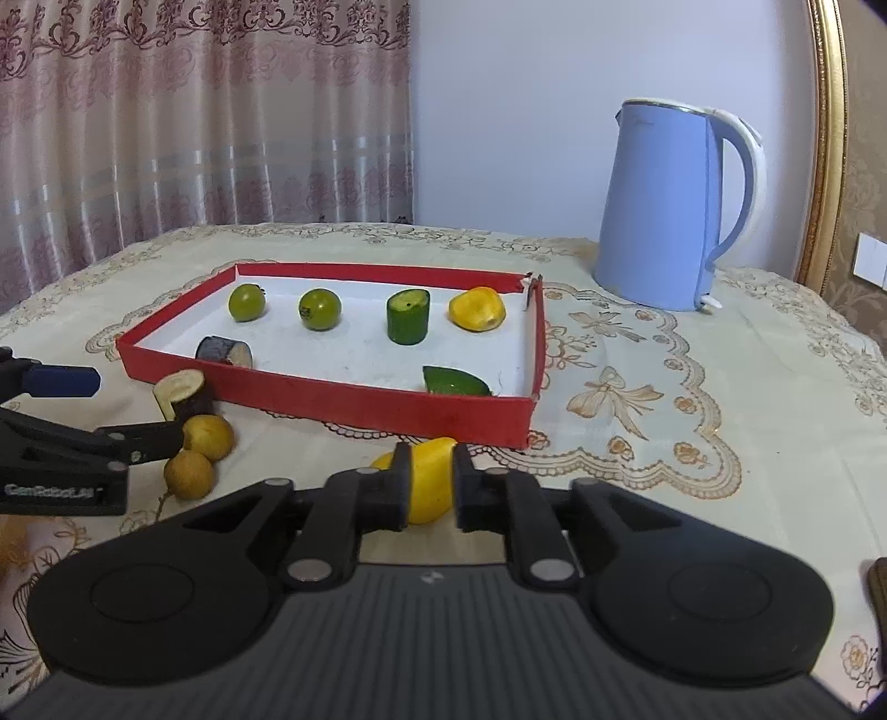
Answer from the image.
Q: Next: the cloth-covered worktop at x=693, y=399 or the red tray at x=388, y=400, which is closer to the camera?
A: the red tray
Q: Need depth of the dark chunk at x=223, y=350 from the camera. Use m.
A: roughly 0.245 metres
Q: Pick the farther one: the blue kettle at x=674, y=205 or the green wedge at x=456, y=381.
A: the blue kettle
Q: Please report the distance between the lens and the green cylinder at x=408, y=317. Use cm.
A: roughly 30.6 centimetres
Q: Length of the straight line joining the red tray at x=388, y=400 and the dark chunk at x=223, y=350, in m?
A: roughly 0.119 metres
